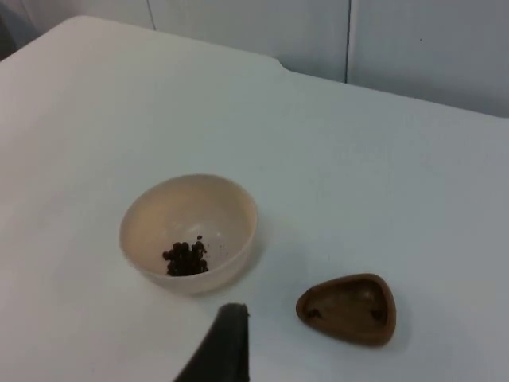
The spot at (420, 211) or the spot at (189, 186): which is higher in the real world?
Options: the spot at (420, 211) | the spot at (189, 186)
the spot at (189, 186)
